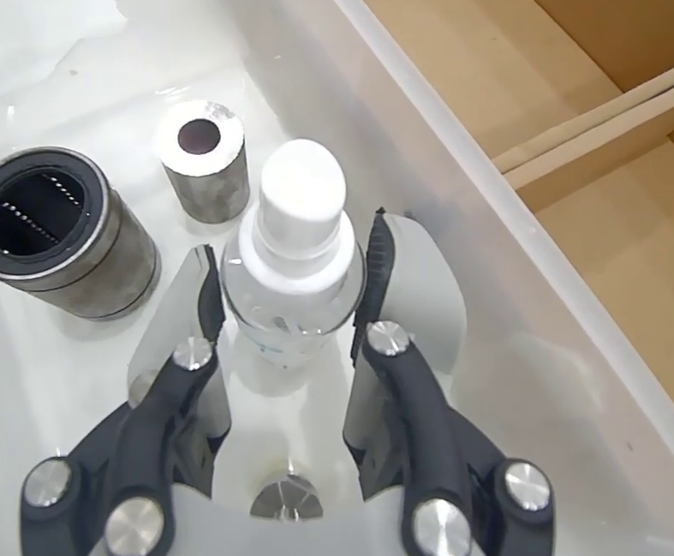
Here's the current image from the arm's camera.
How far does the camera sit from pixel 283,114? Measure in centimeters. 22.1 centimeters
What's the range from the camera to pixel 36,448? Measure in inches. 6.6 inches
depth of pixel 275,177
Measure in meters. 0.077 meters
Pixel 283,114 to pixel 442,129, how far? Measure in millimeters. 124 millimeters
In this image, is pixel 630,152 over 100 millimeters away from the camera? Yes
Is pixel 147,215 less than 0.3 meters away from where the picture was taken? Yes
